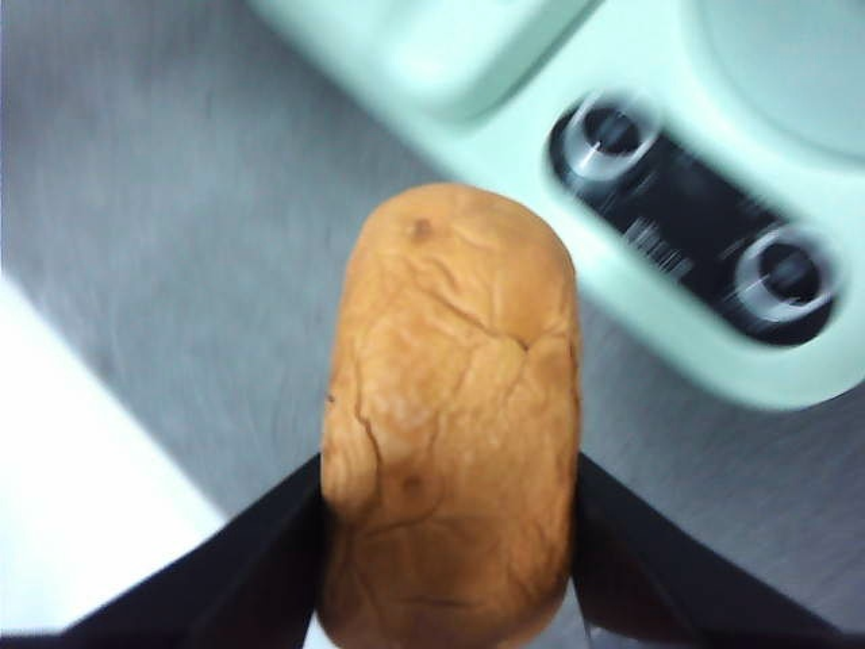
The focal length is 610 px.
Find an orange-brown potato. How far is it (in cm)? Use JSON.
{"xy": [452, 440], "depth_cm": 8.9}
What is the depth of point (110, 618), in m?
0.069
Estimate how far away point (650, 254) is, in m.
0.254
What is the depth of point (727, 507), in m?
0.286
